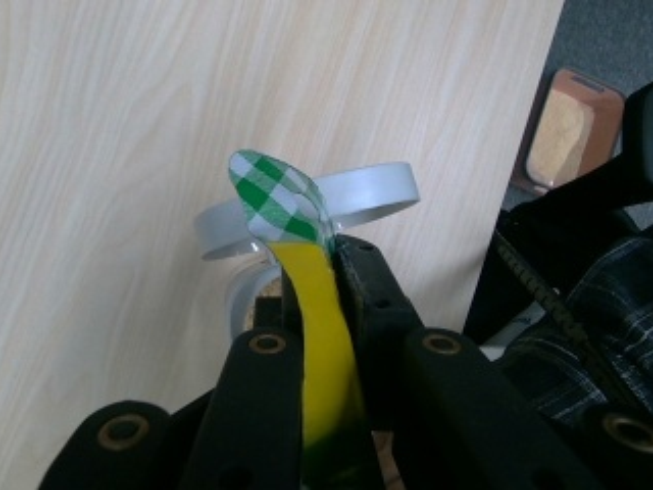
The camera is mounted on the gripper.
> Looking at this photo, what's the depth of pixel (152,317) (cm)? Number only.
28.0
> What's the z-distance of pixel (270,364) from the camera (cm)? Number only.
6.8
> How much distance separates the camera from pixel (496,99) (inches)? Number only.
13.2
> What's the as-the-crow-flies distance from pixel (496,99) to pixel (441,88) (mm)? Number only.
43
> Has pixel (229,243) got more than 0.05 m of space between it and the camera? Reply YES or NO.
YES
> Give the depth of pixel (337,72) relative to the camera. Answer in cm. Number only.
30.8
